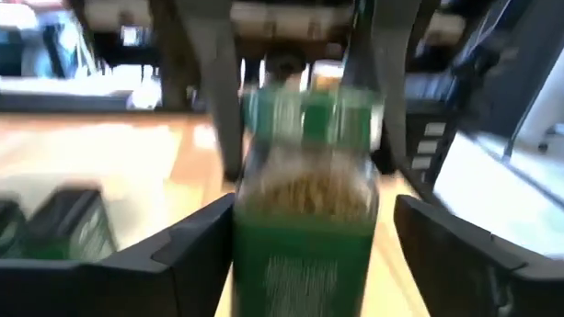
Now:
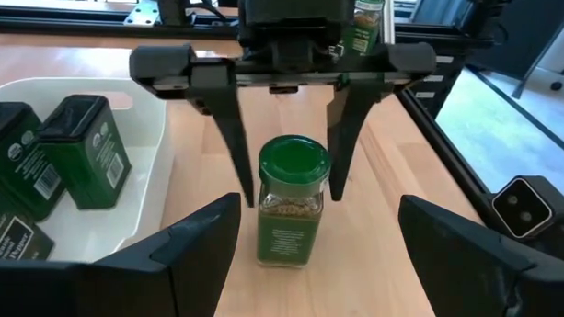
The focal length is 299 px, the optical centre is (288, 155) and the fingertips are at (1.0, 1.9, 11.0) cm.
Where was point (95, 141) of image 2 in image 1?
[81, 237]
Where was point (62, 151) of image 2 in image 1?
[44, 247]
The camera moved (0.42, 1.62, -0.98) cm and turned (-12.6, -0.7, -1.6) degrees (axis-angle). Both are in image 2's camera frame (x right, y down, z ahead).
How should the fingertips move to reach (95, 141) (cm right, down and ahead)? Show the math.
Match in image 1: (81, 237)
Lens distortion: small
Without the rotation = (81, 237) rotated by (12.6, 0.7, 1.6) degrees = (92, 163)
Parallax in y = 163 - 141 = 22 px
Pixels from centre = 163 - 155 = 8 px
Depth = (focal length * move down - pixels from centre * move ahead) / parallax = (299 * 1.62 - 8 * (-0.98)) / 22 = (484.38 - (-7.84)) / 22 = 492.22 / 22 = 22.4 cm
Right of the camera ≈ -14.7 cm
Down from the camera ≈ -1.1 cm
From the fingertips = (right, down, depth) - fingertips = (-14.7, -1.1, 22.4) - (1.0, 1.9, 11.0) = (-15.7, -3.0, 11.4) cm
Between the fingers? no
